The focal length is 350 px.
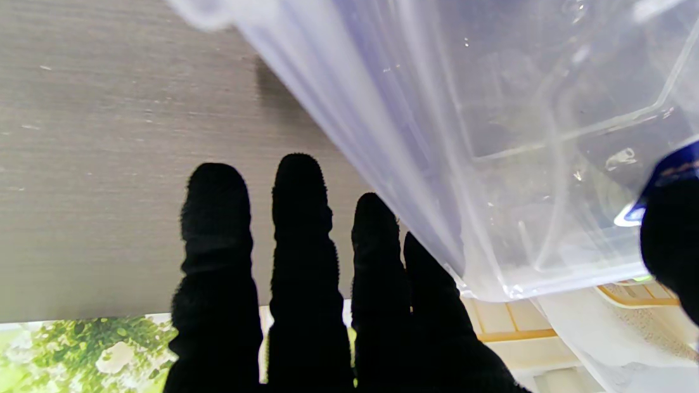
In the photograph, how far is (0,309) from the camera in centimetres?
32.4

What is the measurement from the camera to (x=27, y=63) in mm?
116

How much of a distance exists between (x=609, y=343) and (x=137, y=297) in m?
0.582

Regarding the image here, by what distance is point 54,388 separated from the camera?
34.2cm

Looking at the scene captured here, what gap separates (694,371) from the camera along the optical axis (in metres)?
0.446

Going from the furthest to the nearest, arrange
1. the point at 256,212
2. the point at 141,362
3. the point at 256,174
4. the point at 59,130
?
1. the point at 141,362
2. the point at 256,212
3. the point at 256,174
4. the point at 59,130

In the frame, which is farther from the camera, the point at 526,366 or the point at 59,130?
the point at 526,366

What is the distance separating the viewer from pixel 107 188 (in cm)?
18.1

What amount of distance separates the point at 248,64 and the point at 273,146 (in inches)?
1.86

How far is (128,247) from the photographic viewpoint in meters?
0.242

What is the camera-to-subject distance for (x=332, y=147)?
0.171m

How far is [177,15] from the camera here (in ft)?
0.350

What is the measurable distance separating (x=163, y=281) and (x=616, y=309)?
596mm

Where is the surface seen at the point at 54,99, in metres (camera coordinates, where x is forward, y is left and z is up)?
(0.130, 0.108, 0.036)

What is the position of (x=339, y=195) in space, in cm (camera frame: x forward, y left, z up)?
(21.1, 0.5, 0.1)

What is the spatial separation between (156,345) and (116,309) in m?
0.055

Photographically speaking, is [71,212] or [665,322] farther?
[665,322]

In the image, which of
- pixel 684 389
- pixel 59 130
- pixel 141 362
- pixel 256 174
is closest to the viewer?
pixel 59 130

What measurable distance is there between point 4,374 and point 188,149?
36.4 centimetres

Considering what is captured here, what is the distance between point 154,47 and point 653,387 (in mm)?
630

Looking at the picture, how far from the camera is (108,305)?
34.7 cm

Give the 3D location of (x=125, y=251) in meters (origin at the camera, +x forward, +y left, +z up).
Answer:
(0.248, 0.154, -0.038)

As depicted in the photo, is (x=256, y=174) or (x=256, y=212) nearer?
(x=256, y=174)
